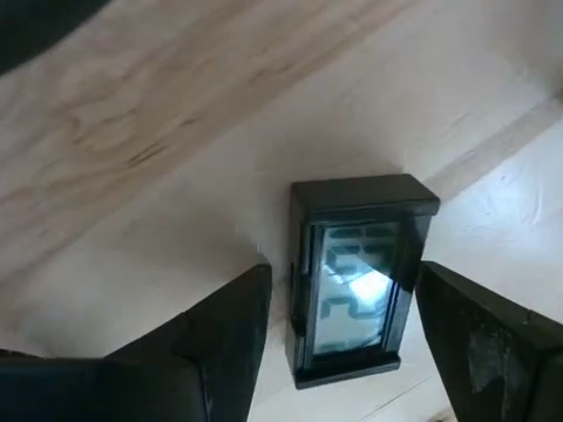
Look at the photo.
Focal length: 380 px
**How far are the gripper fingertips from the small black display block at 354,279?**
0.9 cm

